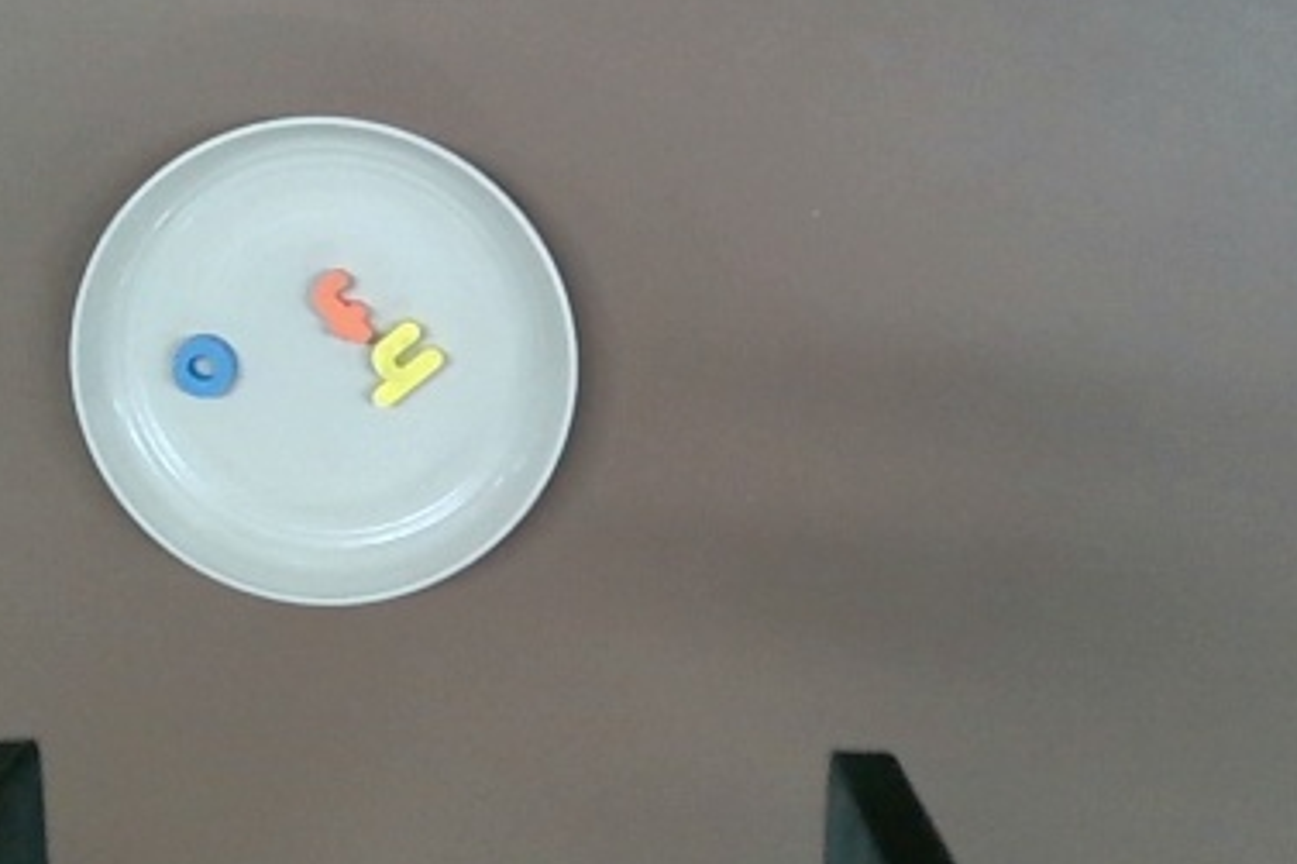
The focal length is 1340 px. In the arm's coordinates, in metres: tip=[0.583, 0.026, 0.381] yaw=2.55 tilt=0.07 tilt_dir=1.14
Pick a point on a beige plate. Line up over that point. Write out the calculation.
Beige plate: at (256, 466)
Where the gripper would land: (488, 275)
Offset right in the image ≈ -0.098 m
Offset up in the image ≈ -0.080 m
Image right, in the arm's axes = (cos(yaw), sin(yaw)) = (cos(2.55), sin(2.55)) = (-0.830, 0.558)
Image up, in the arm's axes = (-sin(yaw), cos(yaw)) = (-0.558, -0.830)
Move = offset right × image right + offset up × image up = -0.098 × (-0.830, 0.558) + (-0.080) × (-0.558, -0.830) = (0.126, 0.012) m
Target = tip + move = (0.583, 0.026) + (0.126, 0.012) = (0.709, 0.038) m
Length of the move = √(0.126² + 0.012²) = 0.127 m
Lined up already (within 0.02 m)? 0.127 ≥ 0.02, so no
